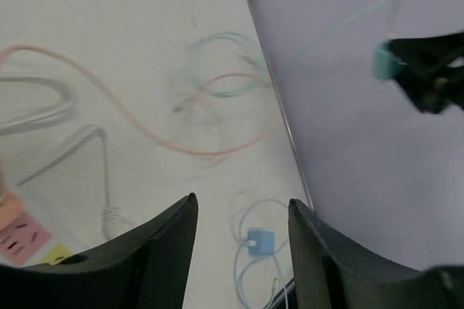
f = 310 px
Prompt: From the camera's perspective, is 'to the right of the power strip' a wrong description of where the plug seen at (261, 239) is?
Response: no

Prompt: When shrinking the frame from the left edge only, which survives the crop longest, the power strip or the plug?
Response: the plug

